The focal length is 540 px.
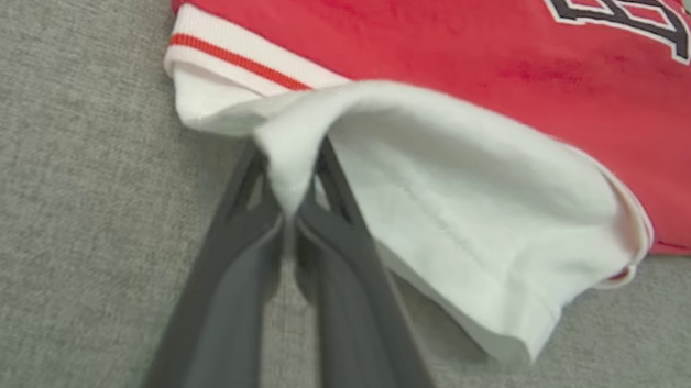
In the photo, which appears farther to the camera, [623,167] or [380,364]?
[623,167]

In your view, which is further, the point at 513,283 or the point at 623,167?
the point at 623,167

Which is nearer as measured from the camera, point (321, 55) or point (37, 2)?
point (37, 2)

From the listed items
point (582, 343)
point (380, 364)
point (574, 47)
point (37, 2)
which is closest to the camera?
point (380, 364)

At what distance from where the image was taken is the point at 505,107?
19.5cm

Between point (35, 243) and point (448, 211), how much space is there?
3.78 inches

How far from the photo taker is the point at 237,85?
0.452 ft

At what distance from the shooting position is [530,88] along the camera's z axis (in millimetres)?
202

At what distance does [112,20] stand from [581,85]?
17.2 cm

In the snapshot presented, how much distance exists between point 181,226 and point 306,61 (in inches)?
2.46

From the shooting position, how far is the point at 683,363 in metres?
0.21

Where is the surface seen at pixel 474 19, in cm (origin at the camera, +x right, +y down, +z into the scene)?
(4.7, -6.3, 19.3)

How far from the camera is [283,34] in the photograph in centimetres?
15.3

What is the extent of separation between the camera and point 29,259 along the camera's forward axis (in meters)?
0.10

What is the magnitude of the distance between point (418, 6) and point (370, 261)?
0.13 metres

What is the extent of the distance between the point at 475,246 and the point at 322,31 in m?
0.08

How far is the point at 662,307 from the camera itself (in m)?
0.21

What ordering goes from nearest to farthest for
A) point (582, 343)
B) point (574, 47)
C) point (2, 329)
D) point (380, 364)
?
point (380, 364) → point (2, 329) → point (582, 343) → point (574, 47)

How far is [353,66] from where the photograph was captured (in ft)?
0.54

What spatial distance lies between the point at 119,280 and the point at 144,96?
0.156 feet

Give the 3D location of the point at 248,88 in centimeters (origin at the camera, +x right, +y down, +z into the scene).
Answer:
(-2.6, -2.8, 13.8)

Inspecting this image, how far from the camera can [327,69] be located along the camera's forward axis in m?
0.16

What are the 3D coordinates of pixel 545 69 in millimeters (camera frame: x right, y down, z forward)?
(73, -47, 203)
